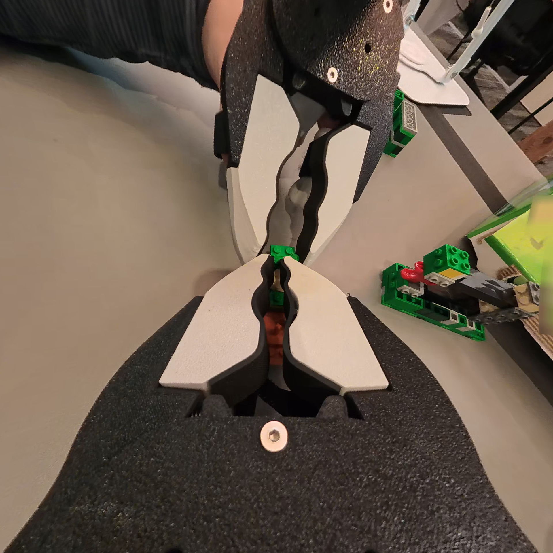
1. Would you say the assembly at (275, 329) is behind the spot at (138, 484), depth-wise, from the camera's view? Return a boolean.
true
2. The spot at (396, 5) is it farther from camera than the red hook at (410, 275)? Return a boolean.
false
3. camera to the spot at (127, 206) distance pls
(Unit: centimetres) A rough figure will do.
Its depth is about 16 cm.
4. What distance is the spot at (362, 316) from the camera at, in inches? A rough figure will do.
Around 3 in.
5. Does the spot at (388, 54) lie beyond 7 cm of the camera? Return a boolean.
true
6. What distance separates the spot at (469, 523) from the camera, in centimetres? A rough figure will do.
Estimated at 4 cm.
